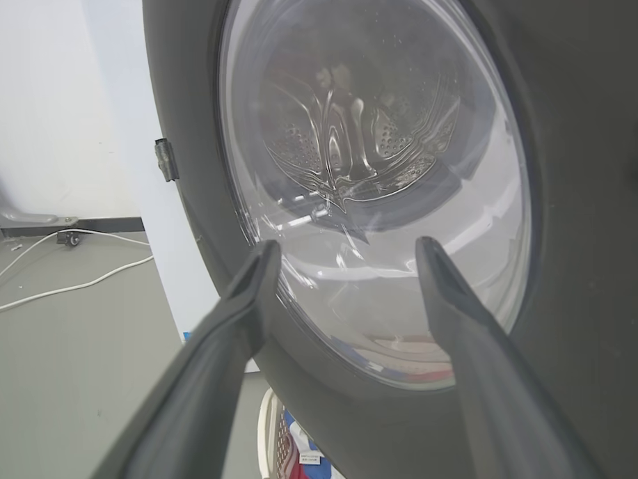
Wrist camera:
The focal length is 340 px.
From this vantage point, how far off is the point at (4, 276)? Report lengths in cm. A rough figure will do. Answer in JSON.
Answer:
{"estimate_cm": 98}
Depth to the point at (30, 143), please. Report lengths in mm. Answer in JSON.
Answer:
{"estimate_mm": 984}
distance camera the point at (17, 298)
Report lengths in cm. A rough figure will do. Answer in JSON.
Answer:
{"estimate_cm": 91}
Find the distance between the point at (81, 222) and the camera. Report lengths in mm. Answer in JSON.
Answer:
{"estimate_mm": 1122}
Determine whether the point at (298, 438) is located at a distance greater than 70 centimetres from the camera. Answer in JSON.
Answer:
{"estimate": false}
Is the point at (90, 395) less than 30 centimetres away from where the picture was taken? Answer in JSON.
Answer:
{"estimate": false}
